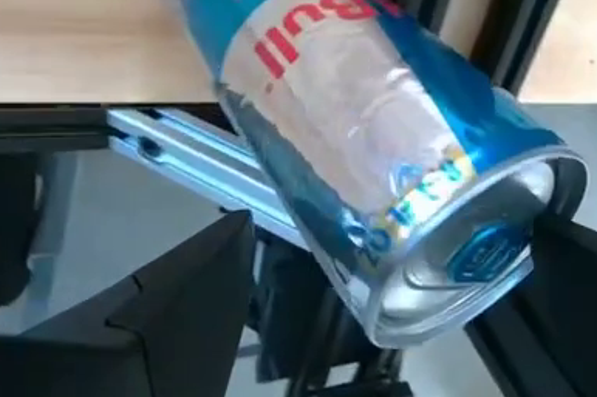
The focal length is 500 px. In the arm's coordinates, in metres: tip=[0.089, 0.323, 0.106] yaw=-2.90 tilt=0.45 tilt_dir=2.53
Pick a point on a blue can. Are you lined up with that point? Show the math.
Blue can: at (364, 207)
Spot straight below the gripper: (405, 231)
Error right in the image ≈ -0.013 m
Error up in the image ≈ 0.022 m
Image right, in the arm's axes = (cos(yaw), sin(yaw)) = (cos(-2.90), sin(-2.90)) = (-0.971, -0.239)
Image up, in the arm's axes = (-sin(yaw), cos(yaw)) = (0.239, -0.971)
Move = error right · image right + error up · image up = -0.013 · (-0.971, -0.239) + 0.022 · (0.239, -0.971) = (0.018, -0.018) m
Target = tip + move = (0.089, 0.323) + (0.018, -0.018) = (0.107, 0.305) m
Length of the move = √(0.018² + (-0.018)²) = 0.025 m
Lined up (within 0.02 m)? 0.025 ≥ 0.02, so no
